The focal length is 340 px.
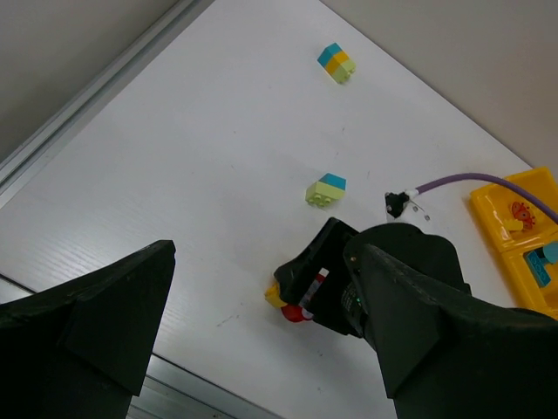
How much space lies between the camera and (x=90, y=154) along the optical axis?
402 mm

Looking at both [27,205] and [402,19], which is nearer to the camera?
[27,205]

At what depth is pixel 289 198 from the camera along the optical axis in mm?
491

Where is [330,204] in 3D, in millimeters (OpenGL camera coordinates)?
(78, 12, -517)

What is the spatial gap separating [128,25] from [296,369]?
533 millimetres

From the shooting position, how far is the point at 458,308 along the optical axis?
77 millimetres

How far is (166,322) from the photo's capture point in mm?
373

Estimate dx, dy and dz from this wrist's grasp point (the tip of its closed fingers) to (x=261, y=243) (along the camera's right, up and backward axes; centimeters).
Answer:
(-1.6, -2.3, -30.1)

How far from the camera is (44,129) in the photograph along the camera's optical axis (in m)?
0.406

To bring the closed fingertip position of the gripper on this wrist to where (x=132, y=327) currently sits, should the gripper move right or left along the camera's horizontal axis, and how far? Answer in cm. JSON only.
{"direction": "left", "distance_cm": 4.1}

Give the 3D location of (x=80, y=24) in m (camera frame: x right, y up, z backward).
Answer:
(-0.240, 0.227, -0.410)

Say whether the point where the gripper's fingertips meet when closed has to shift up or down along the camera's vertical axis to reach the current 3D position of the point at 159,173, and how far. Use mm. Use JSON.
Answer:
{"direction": "up", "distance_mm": 66}

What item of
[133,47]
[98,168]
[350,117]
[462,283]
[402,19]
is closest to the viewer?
[462,283]

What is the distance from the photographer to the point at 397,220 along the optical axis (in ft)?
1.121

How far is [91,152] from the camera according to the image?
404 mm

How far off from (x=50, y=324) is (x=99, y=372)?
2.7cm

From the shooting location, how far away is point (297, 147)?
1.740 ft

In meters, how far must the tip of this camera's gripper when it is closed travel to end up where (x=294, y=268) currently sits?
0.235

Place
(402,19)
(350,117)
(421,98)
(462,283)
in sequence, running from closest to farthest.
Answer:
(462,283), (350,117), (402,19), (421,98)

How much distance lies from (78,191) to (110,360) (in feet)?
1.130

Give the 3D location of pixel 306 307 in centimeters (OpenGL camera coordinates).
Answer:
(2.8, -9.6, -34.5)

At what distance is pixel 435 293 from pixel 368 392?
413 millimetres

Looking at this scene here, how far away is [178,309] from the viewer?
0.382 metres

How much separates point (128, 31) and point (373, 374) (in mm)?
600

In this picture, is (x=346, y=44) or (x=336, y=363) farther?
(x=346, y=44)

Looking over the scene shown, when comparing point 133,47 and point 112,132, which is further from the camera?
point 133,47

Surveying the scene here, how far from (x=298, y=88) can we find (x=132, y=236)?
14.24 inches
